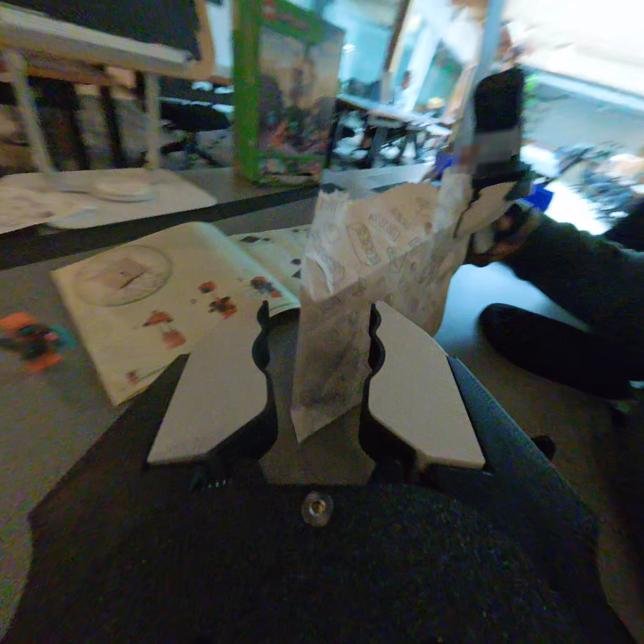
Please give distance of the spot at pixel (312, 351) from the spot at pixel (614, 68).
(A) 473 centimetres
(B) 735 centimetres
B
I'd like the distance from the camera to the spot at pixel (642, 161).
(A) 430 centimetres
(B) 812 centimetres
A
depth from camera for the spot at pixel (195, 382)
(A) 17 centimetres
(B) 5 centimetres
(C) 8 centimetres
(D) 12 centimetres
C
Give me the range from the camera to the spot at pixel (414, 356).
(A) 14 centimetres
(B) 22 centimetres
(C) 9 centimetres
C
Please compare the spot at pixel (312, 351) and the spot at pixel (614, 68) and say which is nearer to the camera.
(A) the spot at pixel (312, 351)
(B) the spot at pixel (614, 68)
A
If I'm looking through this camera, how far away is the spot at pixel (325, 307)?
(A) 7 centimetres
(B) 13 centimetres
B
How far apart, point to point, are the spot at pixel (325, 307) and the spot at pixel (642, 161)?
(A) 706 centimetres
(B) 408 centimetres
A
